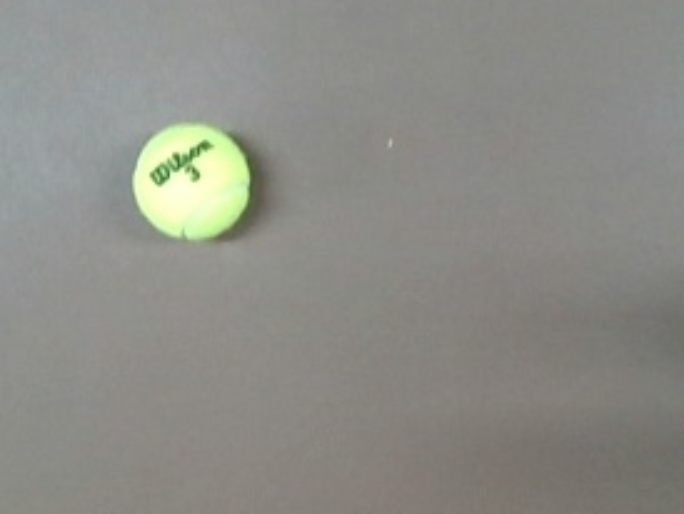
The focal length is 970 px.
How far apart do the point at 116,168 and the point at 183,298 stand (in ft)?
0.305

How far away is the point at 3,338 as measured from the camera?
62.8 centimetres

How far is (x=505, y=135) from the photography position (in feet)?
2.025

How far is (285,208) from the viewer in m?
0.621

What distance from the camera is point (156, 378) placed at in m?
0.628

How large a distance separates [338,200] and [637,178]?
0.188 meters

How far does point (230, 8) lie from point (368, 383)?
252 millimetres

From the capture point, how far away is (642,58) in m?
0.614

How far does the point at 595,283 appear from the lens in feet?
2.037

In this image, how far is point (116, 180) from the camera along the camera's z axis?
2.040ft

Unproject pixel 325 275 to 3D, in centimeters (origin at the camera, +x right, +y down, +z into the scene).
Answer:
(-1.1, 1.3, 62.3)

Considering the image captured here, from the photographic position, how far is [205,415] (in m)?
0.629

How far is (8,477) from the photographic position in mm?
633

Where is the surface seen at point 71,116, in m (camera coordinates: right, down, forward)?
(-0.173, -0.089, 0.620)

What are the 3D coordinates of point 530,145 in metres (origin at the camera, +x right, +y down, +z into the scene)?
(0.117, -0.068, 0.617)

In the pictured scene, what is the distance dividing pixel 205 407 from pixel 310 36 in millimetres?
246

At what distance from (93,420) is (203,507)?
9.3cm

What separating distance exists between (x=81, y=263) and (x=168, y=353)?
0.081 metres
